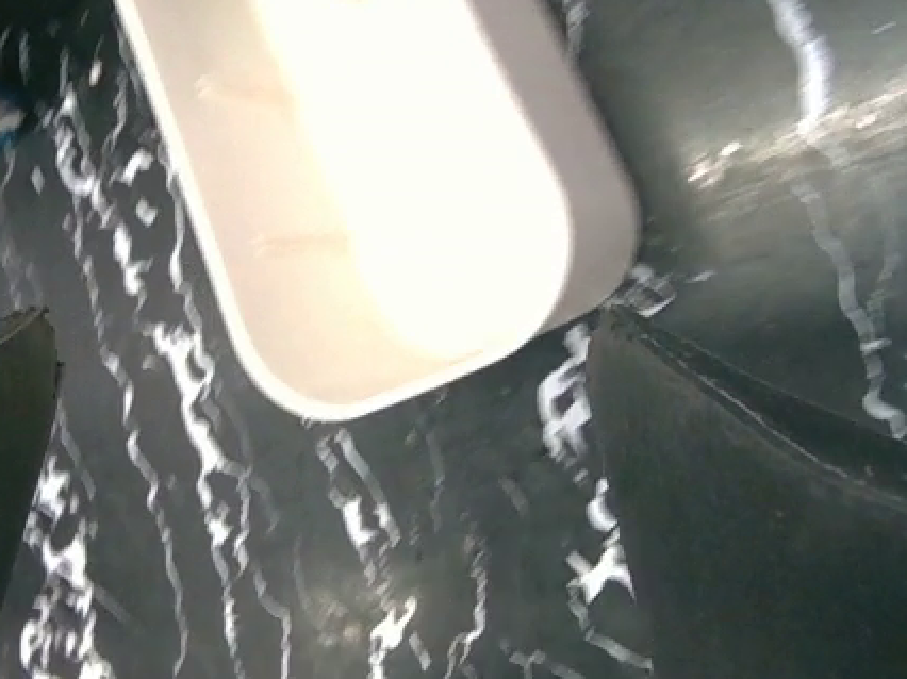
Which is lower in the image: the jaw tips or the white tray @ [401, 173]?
The jaw tips are lower in the image.
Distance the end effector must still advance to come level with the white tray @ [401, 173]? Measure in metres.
0.135 m along the approach axis.
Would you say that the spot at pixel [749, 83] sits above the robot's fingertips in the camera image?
Yes.
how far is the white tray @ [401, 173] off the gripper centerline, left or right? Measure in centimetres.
2.8 cm right, approximately.
